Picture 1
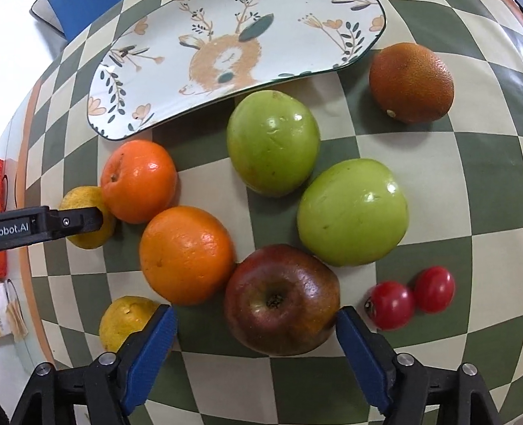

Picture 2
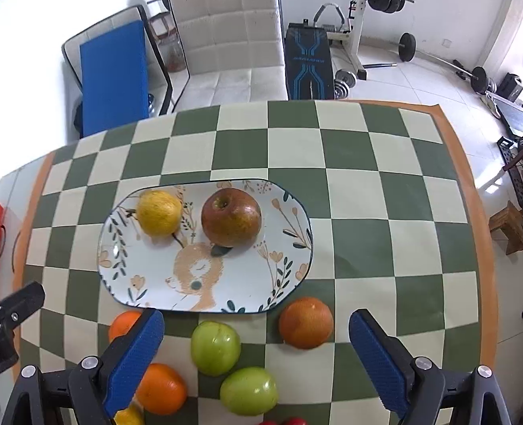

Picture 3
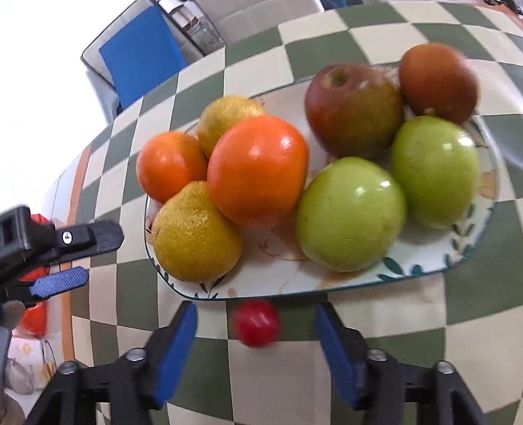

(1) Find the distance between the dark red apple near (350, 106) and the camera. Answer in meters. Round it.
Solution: Roughly 0.12 m.
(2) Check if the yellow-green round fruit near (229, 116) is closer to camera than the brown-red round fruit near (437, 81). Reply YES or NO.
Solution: NO.
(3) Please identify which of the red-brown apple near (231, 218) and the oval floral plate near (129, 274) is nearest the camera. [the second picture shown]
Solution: The red-brown apple.
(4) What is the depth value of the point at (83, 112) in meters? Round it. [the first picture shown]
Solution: Roughly 0.23 m.
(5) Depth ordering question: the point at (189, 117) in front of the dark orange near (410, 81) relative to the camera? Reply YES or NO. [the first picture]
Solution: NO.
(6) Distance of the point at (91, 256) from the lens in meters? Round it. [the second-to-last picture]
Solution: Roughly 0.31 m.
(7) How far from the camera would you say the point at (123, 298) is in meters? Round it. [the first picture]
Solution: Roughly 0.15 m.
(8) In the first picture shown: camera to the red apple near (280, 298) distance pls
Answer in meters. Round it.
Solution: Roughly 0.12 m.
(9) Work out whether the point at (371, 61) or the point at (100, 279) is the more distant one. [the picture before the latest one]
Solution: The point at (371, 61).
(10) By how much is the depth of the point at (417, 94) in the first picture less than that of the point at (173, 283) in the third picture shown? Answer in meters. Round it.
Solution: 0.07 m.
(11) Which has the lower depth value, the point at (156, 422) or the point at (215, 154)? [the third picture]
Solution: The point at (215, 154).
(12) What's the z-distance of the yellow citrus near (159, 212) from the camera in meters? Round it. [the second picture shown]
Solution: Roughly 0.26 m.
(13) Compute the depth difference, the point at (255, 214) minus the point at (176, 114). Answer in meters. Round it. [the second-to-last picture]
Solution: Roughly -0.14 m.
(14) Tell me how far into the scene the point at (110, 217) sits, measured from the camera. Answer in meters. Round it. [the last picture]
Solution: Roughly 0.29 m.
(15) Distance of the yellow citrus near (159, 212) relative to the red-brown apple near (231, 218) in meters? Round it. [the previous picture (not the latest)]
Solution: Roughly 0.08 m.
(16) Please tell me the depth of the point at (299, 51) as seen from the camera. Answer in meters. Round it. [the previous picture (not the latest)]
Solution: Roughly 1.32 m.
